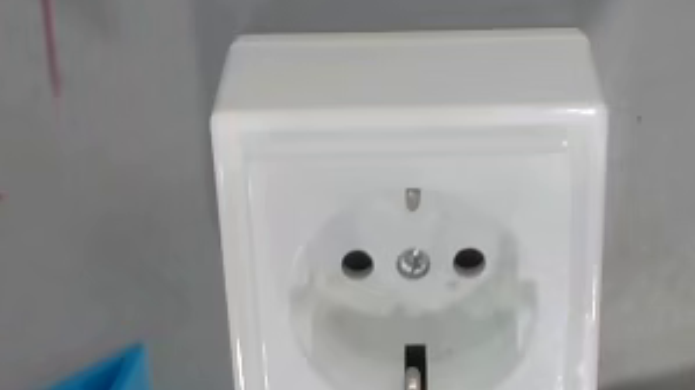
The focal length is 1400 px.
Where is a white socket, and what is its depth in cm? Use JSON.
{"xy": [410, 177], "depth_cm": 21.5}
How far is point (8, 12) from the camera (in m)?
0.25
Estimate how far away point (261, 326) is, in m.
0.23
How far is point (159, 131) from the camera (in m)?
0.26
